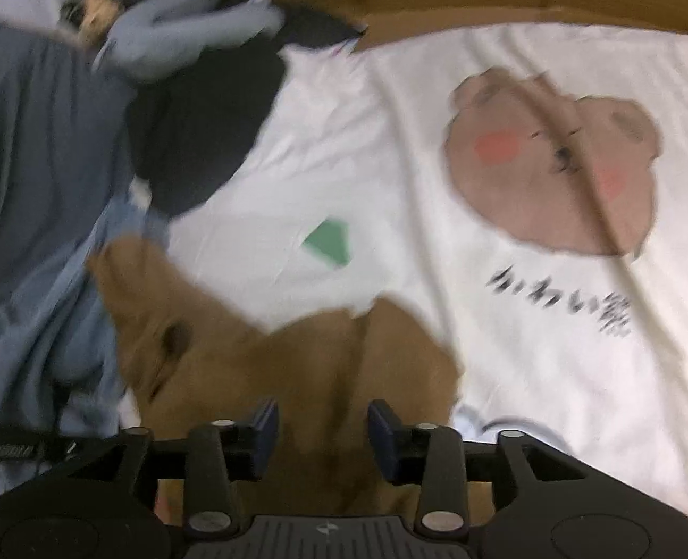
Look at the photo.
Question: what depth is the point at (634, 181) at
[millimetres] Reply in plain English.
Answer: The point at (634, 181) sits 231 millimetres from the camera.

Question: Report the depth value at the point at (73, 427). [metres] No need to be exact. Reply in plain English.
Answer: From the lens, the point at (73, 427) is about 0.39 metres away.

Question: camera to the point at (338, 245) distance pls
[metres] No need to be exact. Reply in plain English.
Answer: In this image, the depth of the point at (338, 245) is roughly 0.34 metres.

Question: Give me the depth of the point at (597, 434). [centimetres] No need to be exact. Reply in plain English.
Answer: The z-distance from the camera to the point at (597, 434) is 18 centimetres.

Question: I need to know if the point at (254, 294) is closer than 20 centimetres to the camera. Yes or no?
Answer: No.

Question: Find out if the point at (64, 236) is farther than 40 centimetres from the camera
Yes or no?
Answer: Yes.

